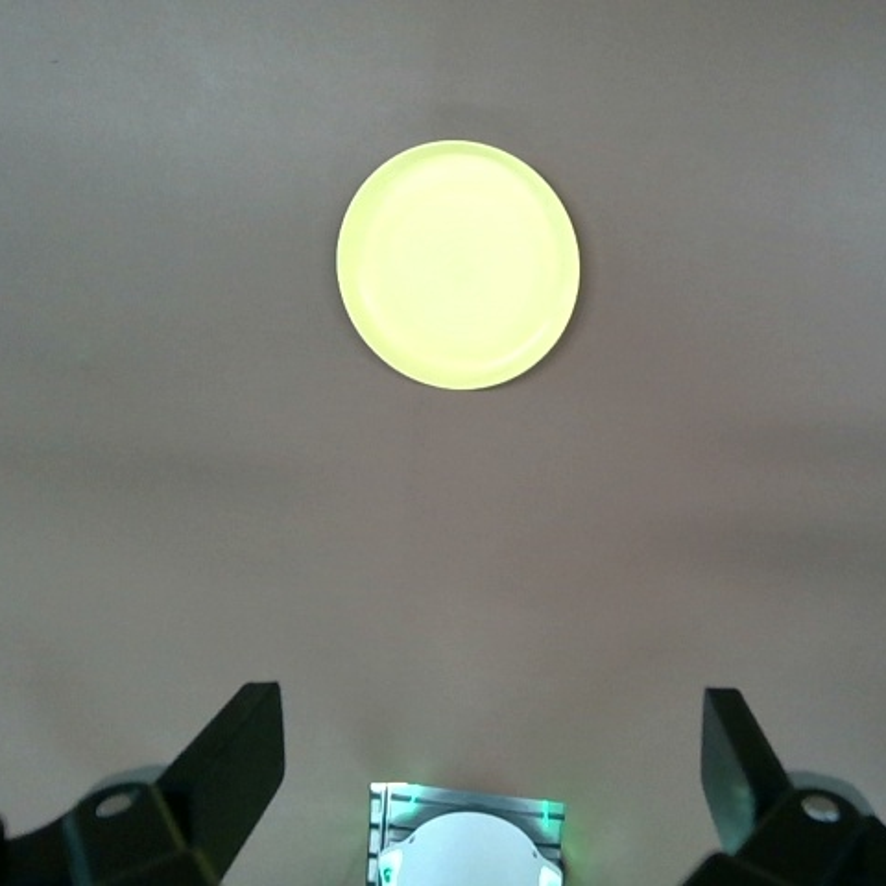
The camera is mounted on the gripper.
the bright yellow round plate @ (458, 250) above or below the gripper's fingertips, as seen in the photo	above
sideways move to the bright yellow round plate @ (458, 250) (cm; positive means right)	-5.4
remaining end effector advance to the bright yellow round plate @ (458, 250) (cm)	41.2
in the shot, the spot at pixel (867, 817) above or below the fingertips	below
